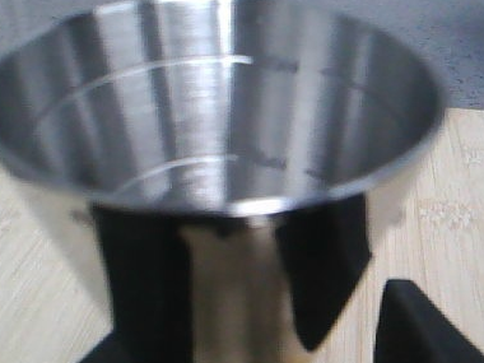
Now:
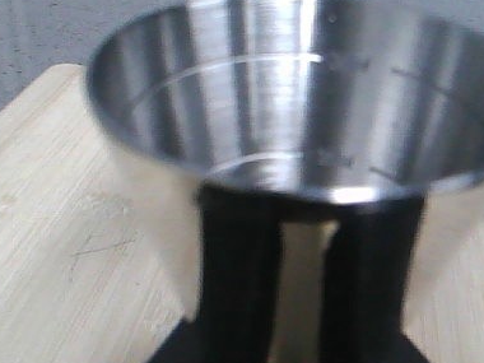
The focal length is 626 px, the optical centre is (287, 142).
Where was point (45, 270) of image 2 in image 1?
[51, 282]
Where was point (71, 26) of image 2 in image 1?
hidden
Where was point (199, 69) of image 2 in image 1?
moved
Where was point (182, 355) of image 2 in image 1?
on the gripper
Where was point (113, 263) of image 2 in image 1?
hidden
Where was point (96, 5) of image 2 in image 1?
hidden
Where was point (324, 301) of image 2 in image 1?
on the gripper
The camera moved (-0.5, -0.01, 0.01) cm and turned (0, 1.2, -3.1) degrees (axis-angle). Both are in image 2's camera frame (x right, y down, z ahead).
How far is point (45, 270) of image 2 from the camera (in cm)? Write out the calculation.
Match in image 1: (51, 282)
Lens distortion: small
Corrected for the turn = (51, 282) rotated by (0, -1.2, 3.1) degrees = (29, 270)
Shift in x = 29 - 45 = -16 px
Pixels from centre = 29 - 287 = -258 px
Depth = (focal length × move right - pixels from centre × move ahead) / shift = (626 × (-0.5) - (-258) × 0.01) / (-16) = (-313 - (-2.58)) / (-16) = -310.42 / (-16) = 19.4 cm
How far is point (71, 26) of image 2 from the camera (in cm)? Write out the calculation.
Match in image 1: hidden, so can't triangulate
Depth by eye ≈ 40.0 cm
